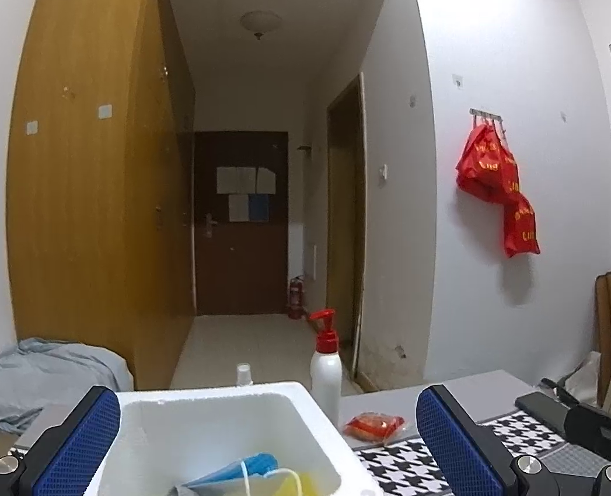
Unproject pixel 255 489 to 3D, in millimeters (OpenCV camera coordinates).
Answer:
(-35, 188, 233)

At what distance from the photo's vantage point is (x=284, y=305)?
406.7 centimetres

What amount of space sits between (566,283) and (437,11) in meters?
1.598

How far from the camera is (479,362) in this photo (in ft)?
5.109

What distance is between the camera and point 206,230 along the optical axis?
12.614 ft

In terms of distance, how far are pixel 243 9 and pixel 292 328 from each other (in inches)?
113.09

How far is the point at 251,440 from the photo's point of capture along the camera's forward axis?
0.953 ft

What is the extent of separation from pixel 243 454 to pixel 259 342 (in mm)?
2876

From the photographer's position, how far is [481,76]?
1464 millimetres

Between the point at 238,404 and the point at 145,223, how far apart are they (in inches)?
62.79

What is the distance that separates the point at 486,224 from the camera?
1.506 metres

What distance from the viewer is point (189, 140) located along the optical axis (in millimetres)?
3437

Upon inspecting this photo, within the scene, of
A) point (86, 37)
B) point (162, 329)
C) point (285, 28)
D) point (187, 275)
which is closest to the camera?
point (86, 37)

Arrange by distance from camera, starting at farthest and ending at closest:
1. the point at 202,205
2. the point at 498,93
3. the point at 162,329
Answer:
the point at 202,205 → the point at 162,329 → the point at 498,93

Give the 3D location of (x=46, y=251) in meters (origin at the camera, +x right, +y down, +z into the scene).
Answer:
(-1.081, -0.009, 1.228)

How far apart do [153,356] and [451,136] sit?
5.943 feet

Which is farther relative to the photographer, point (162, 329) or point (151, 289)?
point (162, 329)

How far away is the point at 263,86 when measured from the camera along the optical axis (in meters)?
3.852

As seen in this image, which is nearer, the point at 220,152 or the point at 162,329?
the point at 162,329

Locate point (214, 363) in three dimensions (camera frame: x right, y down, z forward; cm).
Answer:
(-68.6, 87.4, 257.2)

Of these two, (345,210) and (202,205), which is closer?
(345,210)

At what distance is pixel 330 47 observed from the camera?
2784 millimetres

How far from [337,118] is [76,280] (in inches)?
91.54
